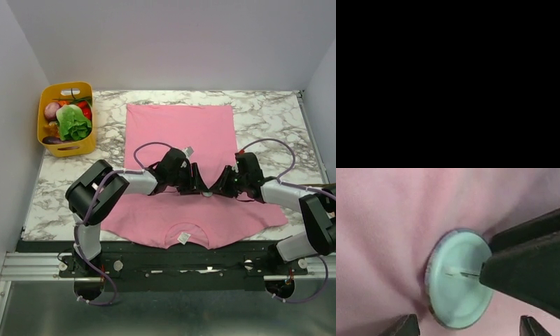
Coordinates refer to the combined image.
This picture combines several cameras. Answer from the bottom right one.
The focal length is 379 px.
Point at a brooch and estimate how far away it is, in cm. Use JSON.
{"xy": [459, 279], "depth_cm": 16.2}
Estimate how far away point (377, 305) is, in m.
0.137
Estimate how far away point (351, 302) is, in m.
0.129
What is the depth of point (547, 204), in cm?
20.5
